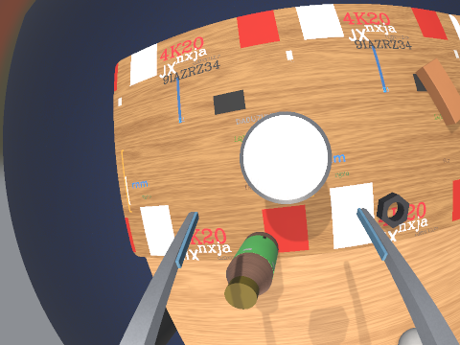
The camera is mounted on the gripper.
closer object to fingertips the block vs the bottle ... the bottle
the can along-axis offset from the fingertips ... 2.1 inches
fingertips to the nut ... right: 6.8 inches, down: 3.0 inches, forward: 3.9 inches
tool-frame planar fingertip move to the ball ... right: 9.3 inches, down: 10.5 inches
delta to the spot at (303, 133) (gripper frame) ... right: 0.8 inches, up: 1.2 inches, forward: 2.3 inches
